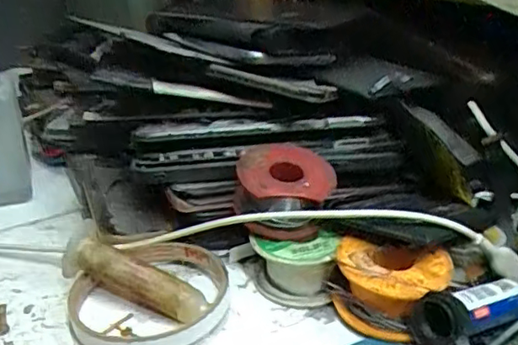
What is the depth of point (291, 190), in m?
0.305
